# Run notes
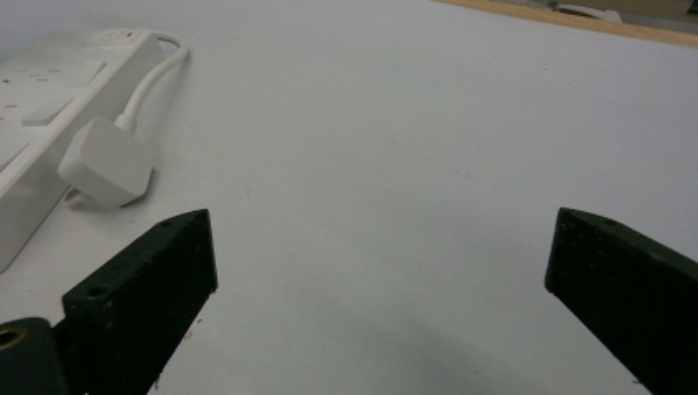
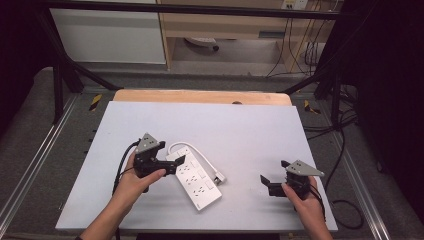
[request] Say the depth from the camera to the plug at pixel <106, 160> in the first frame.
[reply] About 16.8 cm.
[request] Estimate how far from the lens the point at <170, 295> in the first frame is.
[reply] Roughly 7.4 cm.
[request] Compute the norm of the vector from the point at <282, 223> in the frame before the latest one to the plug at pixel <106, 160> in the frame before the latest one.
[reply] Approximately 8.8 cm.
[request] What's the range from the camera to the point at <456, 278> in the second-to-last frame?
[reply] Depth: 14.8 cm.
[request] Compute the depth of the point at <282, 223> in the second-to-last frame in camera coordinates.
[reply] The camera is 17.2 cm from the point at <282, 223> in the second-to-last frame.
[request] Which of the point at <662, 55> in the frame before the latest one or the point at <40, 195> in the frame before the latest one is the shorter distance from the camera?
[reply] The point at <40, 195> in the frame before the latest one, by the look of it.
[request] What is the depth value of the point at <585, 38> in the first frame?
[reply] It's roughly 30.2 cm from the lens.
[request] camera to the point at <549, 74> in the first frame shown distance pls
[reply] Around 26.2 cm.
